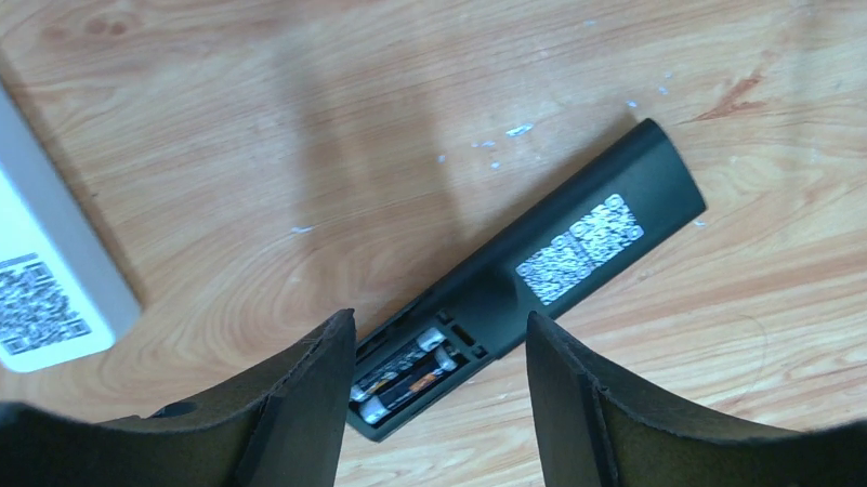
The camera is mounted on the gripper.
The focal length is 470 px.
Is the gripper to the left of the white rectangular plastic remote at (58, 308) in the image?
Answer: Nope
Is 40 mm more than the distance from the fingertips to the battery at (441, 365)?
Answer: Yep
